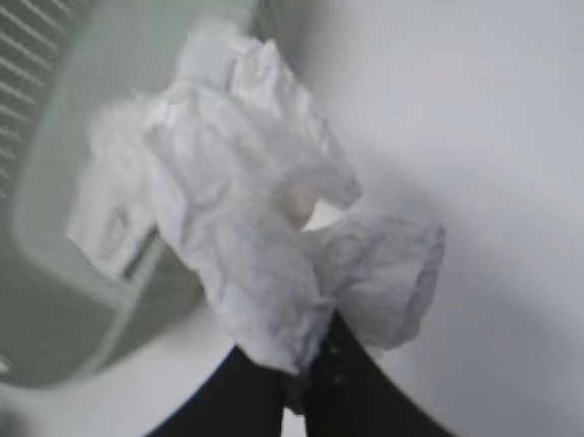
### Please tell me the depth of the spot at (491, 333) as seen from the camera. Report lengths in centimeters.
I'd say 23.1 centimeters.

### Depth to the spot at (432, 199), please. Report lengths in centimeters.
It's roughly 24.2 centimeters from the lens.

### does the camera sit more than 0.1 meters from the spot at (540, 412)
yes

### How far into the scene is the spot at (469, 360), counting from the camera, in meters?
It's roughly 0.230 meters from the lens.

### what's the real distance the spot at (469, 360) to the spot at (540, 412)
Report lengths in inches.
It comes to 1.4 inches.

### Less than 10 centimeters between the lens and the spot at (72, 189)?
no

